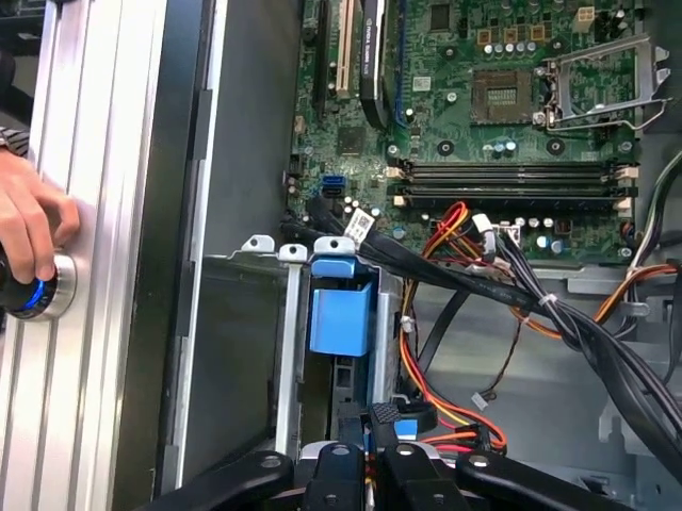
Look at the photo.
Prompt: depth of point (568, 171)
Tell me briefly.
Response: Its depth is about 28.1 centimetres.

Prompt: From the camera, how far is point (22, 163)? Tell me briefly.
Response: Looks like 38.7 centimetres.

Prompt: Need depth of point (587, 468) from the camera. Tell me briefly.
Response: 28.3 centimetres or so.

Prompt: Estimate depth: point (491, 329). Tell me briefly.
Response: Roughly 30.6 centimetres.

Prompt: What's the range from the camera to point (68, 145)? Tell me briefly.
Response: Estimated at 41.5 centimetres.

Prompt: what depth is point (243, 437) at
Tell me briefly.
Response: It's roughly 27.1 centimetres from the lens.

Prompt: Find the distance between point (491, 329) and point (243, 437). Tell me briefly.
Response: Roughly 18.7 centimetres.

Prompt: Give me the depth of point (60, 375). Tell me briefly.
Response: The camera is 39.0 centimetres from point (60, 375).

